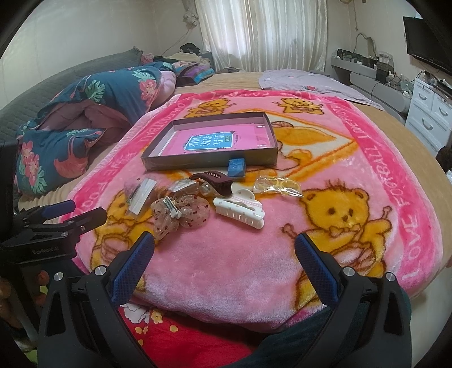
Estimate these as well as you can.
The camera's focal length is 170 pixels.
The small blue block measures 1.3 in across.
The real-world distance between the small blue block @ (x=236, y=169) and the maroon hair clip @ (x=222, y=183) is approximately 2.9 in.
Between the maroon hair clip and the small blue block, the object deeper in the scene is the small blue block.
